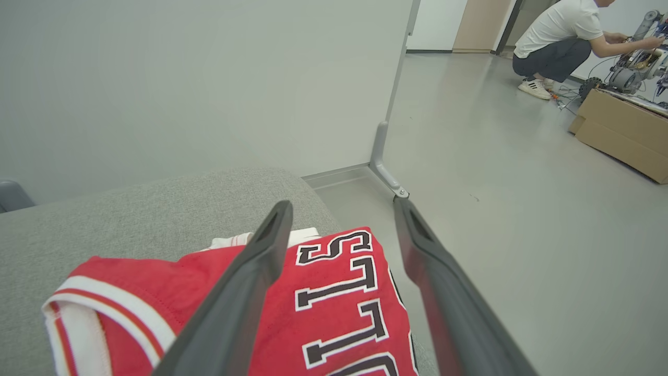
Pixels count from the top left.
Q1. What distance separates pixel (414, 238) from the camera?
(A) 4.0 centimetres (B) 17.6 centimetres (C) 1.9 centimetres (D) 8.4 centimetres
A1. (D) 8.4 centimetres

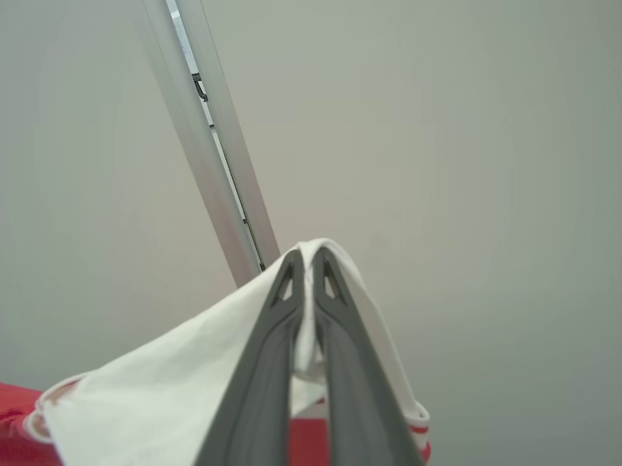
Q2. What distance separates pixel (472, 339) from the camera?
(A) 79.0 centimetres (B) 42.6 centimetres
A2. (B) 42.6 centimetres

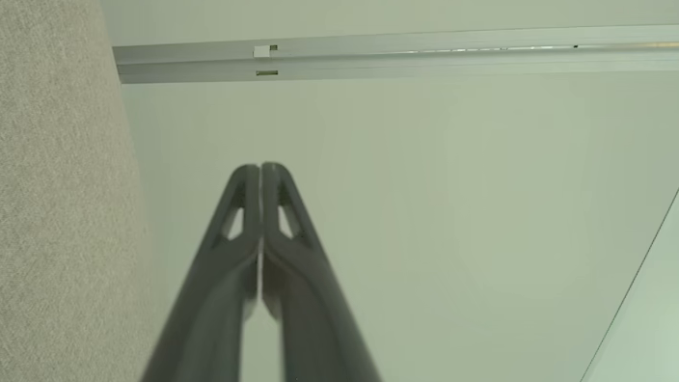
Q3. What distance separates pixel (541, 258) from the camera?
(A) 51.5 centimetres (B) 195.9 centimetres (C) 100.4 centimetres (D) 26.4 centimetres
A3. (C) 100.4 centimetres

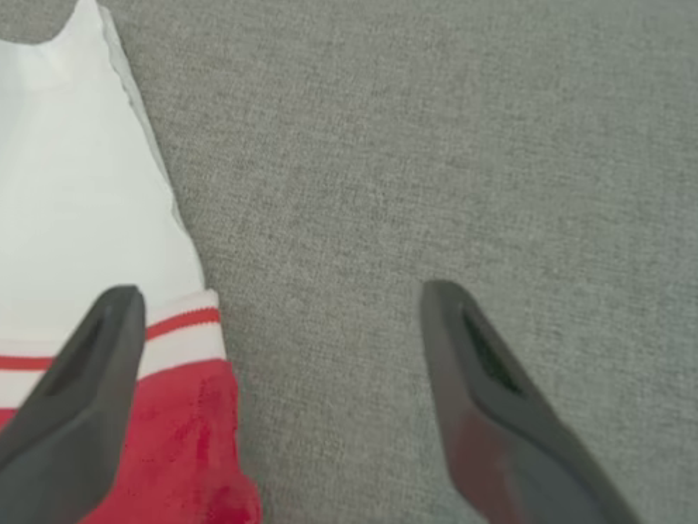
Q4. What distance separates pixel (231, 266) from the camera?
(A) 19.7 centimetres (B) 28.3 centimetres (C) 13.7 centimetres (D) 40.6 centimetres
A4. (A) 19.7 centimetres

